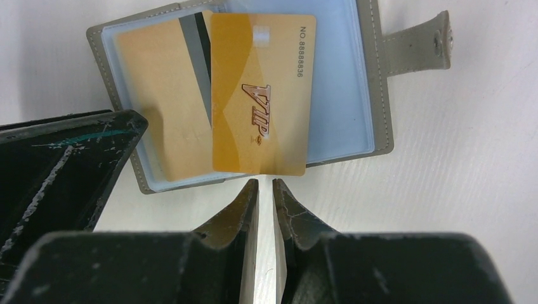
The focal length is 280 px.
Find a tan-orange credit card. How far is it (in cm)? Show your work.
Location: (262, 44)
Edge pixels: (211, 92), (310, 95)
Span in the image = sqrt((310 - 211)**2 + (95 - 92)**2) = 99 px
True span ~ 5.4 cm
Distance from the camera = focal length * true span / span in the image = 280 * 5.4 / 99 = 15.3 cm
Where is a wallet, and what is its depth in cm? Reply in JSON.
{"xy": [361, 56], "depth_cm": 14.8}
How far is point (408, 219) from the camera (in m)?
0.171
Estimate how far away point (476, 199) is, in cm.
16.3
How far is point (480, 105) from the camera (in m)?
0.150
